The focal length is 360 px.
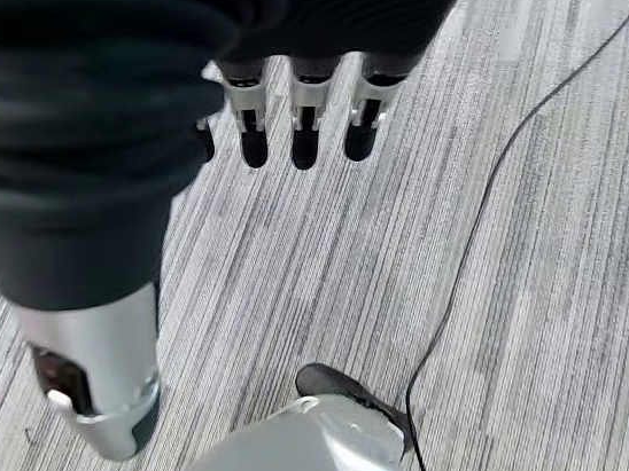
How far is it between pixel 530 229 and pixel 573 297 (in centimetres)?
11.4

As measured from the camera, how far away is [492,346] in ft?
1.847

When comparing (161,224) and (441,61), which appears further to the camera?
(441,61)

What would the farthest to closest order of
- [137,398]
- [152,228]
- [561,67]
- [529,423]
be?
[561,67] > [529,423] > [137,398] > [152,228]

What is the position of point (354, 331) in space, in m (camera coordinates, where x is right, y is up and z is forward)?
(0.061, -0.150, 0.566)

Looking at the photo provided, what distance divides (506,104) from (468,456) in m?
0.554

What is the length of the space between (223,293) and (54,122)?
58.7 centimetres

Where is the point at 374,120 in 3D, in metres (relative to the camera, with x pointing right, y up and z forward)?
(0.028, 0.054, 0.175)

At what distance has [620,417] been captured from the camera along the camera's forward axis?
530mm

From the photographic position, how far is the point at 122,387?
0.080 m

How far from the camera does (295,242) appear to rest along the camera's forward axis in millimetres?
609

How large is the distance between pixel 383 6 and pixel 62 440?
79.7 centimetres

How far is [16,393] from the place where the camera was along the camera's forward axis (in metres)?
0.619

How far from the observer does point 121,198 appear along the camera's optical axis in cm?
5.2

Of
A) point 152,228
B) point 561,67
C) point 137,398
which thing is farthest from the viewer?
point 561,67

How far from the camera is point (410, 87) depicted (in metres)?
0.671

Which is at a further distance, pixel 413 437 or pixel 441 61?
pixel 441 61

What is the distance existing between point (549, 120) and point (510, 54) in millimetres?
136

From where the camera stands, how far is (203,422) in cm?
56.1

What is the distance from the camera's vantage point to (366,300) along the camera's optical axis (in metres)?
0.575

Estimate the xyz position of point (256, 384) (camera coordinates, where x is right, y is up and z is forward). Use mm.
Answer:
(-93, -238, 564)

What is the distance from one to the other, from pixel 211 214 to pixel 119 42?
0.618m
